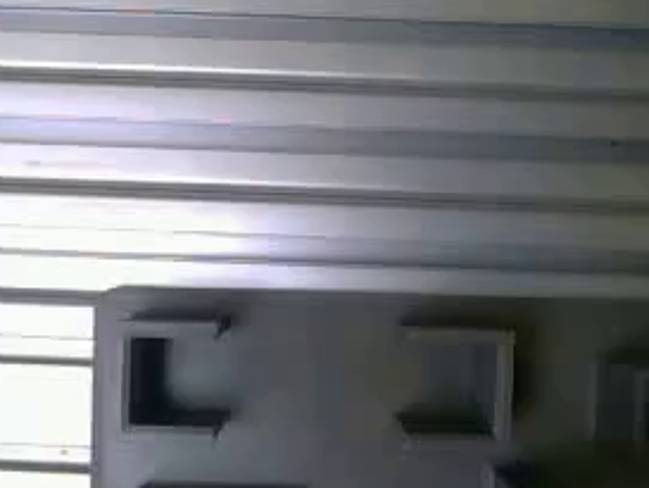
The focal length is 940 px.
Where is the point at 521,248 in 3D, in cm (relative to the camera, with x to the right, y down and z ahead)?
(7.1, 0.2, 34.4)

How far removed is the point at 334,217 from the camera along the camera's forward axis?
341 millimetres

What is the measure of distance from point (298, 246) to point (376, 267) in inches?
1.15

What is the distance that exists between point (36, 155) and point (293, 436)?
137 mm

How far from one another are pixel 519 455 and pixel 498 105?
0.125m

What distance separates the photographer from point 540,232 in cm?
34.4

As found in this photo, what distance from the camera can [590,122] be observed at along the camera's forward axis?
1.134 ft

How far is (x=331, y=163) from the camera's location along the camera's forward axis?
1.121 ft

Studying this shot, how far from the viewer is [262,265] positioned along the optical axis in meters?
0.339

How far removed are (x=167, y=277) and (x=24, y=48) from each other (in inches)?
3.83

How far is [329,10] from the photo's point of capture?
0.343m

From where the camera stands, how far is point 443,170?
0.343 metres

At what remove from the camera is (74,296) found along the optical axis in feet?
1.105

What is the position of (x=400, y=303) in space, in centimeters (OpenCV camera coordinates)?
(2.7, 2.2, 33.7)

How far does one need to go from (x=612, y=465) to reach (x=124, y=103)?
21.8 cm

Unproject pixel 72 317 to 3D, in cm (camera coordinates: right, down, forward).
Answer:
(-9.2, 2.7, 33.6)

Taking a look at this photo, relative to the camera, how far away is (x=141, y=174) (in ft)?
1.111
